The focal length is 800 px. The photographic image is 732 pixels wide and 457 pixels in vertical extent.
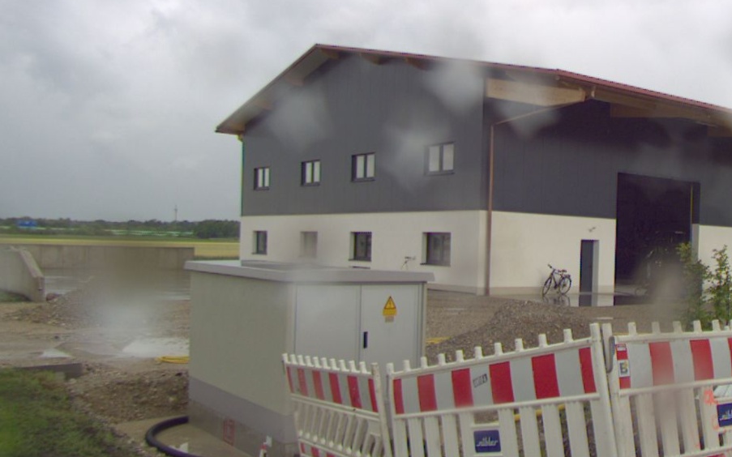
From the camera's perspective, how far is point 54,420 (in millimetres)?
9488

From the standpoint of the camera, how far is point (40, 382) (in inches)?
479

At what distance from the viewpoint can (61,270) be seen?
44.2m

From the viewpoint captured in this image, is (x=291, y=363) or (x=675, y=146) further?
(x=675, y=146)

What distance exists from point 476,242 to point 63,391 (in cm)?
1959

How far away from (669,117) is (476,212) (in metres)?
11.8

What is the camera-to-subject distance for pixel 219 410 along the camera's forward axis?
36.0ft

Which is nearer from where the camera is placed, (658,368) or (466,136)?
(658,368)

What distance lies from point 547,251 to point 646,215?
39461 mm

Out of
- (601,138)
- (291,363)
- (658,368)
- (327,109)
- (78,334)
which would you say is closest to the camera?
(658,368)

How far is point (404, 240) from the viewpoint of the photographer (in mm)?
33475

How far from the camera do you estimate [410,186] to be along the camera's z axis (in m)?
33.2

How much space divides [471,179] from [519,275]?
399cm

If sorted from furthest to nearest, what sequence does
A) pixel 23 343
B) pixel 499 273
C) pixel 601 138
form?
pixel 601 138, pixel 499 273, pixel 23 343

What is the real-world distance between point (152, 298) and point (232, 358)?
43.8ft

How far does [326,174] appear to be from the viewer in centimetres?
3943

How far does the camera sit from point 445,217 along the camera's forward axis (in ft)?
102

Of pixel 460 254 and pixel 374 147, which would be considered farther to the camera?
pixel 374 147

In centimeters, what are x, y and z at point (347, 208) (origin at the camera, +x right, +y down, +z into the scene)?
(-76, -88, 3766)

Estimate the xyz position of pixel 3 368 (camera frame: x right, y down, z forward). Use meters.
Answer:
(-5.15, 1.97, 12.65)

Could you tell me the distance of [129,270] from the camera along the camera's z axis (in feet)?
151

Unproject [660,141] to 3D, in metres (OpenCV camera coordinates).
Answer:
(13.08, -3.80, 34.51)

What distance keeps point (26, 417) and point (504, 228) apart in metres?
22.2
